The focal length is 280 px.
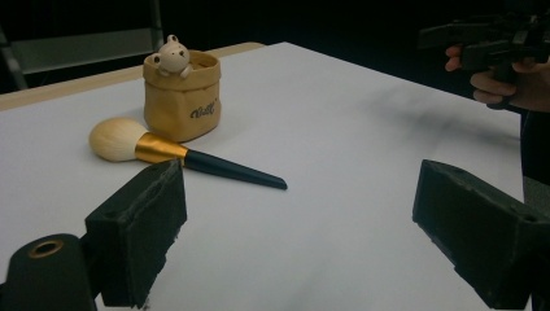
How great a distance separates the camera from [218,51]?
0.646 meters

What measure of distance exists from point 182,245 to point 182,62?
15.8 centimetres

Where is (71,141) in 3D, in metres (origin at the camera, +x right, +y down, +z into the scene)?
(-0.208, -0.014, 0.285)

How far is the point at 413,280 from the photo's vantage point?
0.206m

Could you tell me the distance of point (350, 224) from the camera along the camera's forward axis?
24.1cm

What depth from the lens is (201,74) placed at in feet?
0.915

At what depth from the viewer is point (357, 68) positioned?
0.590 m

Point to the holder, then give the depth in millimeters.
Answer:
[182, 97], 276 millimeters

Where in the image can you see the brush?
[175,153]

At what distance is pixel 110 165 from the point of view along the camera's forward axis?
10.39 inches

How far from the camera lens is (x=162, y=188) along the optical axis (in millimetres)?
74

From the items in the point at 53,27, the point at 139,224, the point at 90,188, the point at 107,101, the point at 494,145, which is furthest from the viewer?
the point at 53,27

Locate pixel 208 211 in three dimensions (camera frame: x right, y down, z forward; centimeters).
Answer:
(-5.6, 4.7, 23.4)

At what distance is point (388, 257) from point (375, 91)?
34.9cm

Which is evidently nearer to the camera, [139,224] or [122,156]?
[139,224]

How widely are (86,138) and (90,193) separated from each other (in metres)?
0.090

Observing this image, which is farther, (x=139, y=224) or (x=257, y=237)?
(x=257, y=237)

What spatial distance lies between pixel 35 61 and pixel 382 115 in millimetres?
1707

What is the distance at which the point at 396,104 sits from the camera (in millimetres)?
463
